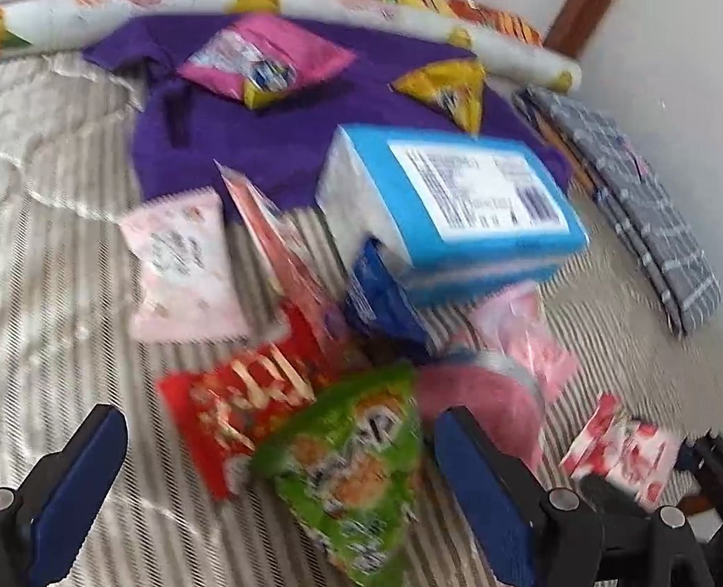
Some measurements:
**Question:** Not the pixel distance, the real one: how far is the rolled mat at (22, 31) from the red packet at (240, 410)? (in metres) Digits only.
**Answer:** 0.349

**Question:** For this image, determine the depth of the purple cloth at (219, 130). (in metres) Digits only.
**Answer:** 0.261

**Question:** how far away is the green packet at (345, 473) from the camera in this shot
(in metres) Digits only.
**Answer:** 0.138

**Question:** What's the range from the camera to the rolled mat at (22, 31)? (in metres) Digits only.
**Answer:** 0.220

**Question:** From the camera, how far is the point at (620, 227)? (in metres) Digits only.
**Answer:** 0.404

